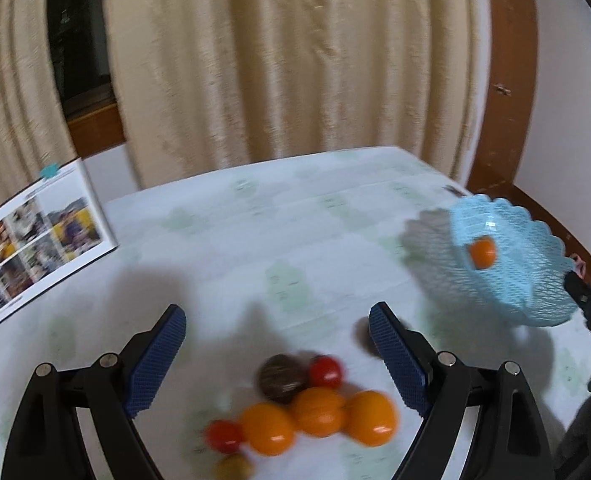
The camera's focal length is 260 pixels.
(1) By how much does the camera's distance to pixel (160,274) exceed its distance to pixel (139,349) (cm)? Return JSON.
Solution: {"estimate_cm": 20.3}
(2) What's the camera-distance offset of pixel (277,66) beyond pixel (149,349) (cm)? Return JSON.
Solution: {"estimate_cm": 40.0}
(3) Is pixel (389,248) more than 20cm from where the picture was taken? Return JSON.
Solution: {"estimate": true}
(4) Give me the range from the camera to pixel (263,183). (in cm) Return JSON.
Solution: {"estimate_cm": 42.2}
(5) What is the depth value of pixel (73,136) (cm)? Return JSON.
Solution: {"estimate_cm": 45.0}
